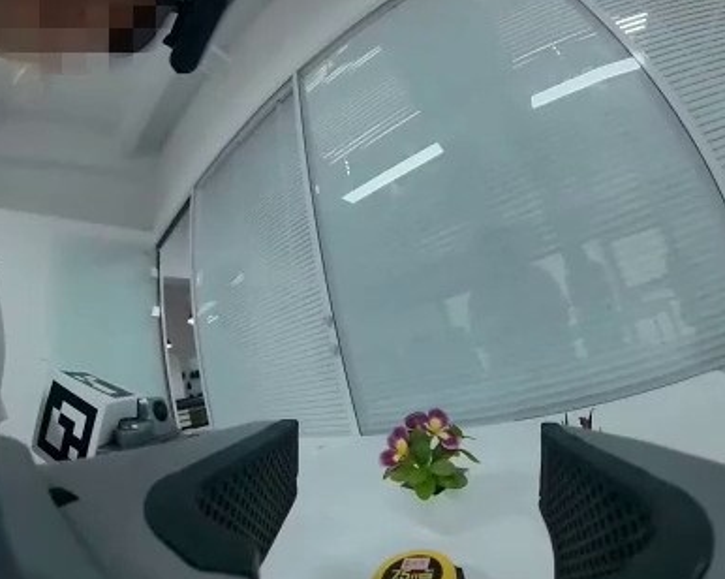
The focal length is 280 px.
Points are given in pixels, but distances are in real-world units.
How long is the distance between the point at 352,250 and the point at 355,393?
1.446ft

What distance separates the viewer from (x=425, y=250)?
28.77 inches

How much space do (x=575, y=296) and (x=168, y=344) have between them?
2.61 meters

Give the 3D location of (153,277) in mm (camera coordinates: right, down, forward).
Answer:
(-1786, -98, 2218)

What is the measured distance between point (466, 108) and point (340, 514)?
3.129 ft

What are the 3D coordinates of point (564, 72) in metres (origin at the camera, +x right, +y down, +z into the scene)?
(0.487, -0.559, 0.498)

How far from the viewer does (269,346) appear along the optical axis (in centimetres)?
112.8

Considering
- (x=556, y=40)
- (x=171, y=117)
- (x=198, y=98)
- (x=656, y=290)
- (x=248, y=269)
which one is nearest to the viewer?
(x=656, y=290)

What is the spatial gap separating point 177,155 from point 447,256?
97.75 inches

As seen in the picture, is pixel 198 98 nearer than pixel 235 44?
No

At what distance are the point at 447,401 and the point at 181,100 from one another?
3.09 meters

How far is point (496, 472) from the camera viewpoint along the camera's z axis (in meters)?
0.37

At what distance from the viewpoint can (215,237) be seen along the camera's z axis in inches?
58.89

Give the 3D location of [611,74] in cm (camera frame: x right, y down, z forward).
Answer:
(57.7, -53.3, 42.3)

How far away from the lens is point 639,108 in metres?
0.39

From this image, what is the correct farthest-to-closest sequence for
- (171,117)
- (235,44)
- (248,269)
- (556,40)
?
(171,117), (235,44), (248,269), (556,40)

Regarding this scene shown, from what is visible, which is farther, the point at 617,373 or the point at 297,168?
the point at 297,168

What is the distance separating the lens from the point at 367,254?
2.786 feet

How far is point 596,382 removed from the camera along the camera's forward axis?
0.46 meters

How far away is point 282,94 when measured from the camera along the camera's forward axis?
124.3 centimetres

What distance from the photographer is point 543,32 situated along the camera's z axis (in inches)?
20.57

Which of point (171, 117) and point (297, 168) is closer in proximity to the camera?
point (297, 168)

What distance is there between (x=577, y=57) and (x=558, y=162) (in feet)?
1.06
